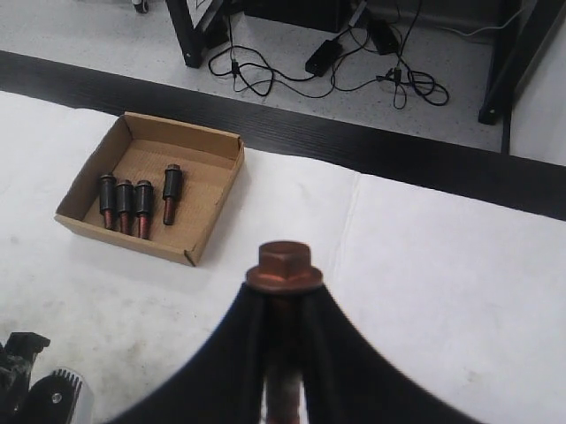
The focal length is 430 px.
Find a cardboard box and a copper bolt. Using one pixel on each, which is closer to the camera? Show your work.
Cardboard box: at (214, 201), depth: about 50.2 cm
Copper bolt: at (283, 266), depth: about 10.9 cm
Compare the depths: 10.9 < 50.2
Closer to the camera: copper bolt
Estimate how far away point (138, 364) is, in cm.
41.2
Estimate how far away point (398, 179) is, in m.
0.509
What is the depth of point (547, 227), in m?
0.462
